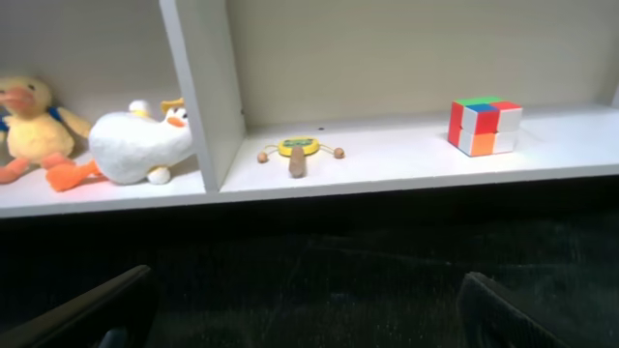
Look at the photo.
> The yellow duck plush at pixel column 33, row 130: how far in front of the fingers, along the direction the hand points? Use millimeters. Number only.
281
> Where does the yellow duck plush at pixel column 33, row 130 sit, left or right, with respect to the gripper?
left
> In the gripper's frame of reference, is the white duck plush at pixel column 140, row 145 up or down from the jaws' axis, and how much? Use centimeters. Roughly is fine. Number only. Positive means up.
-5
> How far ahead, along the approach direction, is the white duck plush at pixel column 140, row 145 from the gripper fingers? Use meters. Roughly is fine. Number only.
0.22
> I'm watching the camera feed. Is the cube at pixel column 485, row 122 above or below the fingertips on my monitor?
above
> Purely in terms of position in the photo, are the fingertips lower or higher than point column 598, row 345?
higher
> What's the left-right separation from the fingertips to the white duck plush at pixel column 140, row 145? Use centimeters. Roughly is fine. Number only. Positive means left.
+17
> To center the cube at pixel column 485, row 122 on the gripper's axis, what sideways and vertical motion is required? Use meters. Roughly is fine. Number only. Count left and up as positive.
[-0.18, -0.03]
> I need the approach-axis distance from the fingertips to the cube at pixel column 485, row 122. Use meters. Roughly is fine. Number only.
0.24
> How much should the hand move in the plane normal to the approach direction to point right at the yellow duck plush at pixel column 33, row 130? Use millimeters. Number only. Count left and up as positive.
[+337, -57]
